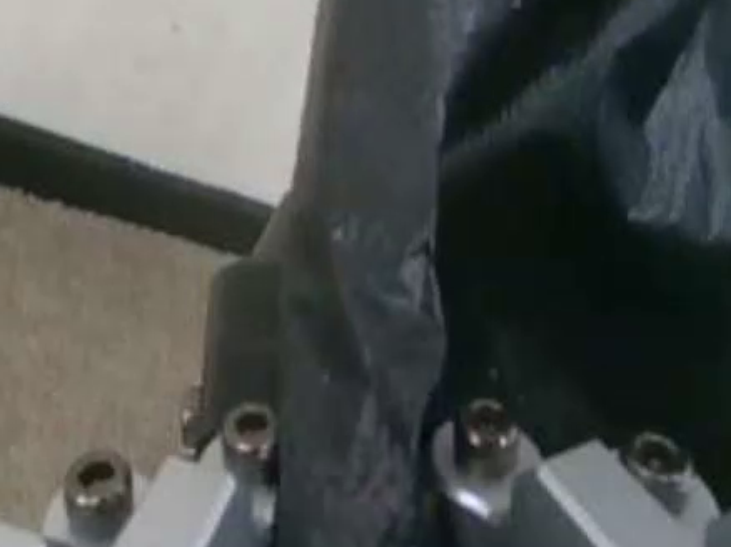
* **point column 0, row 467 or point column 122, row 172 nearer camera:** point column 0, row 467
* **lens-to-point column 95, row 160 distance:** 0.621 meters
* **foreground pick, point column 24, row 446 vs point column 191, row 349:** point column 24, row 446
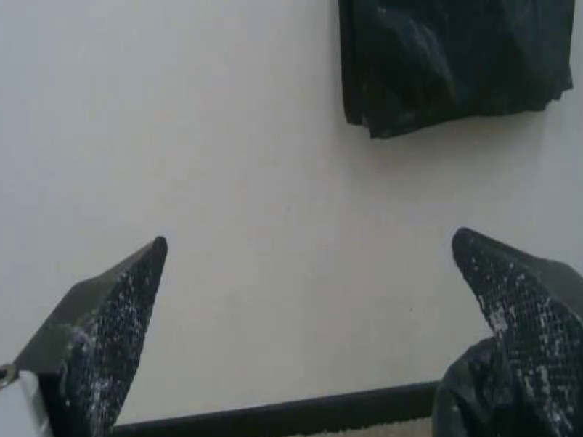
* **lens-to-point column 401, row 114 distance:** 0.483 meters
